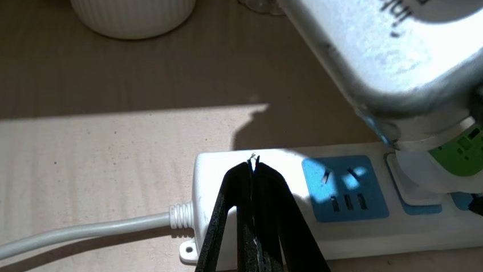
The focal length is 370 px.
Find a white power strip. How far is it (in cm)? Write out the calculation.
Location: (364, 224)
Edge pixels: (358, 144), (364, 255)
Apparent size = sqrt((364 - 358)^2 + (255 - 144)^2) = 111 px
True size: about 5.2 cm
Distance from the camera = focal length * true size / apparent size = 370 * 5.2 / 111 = 17.3 cm
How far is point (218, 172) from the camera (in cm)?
16.5
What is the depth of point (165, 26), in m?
0.265
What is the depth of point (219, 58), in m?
0.266
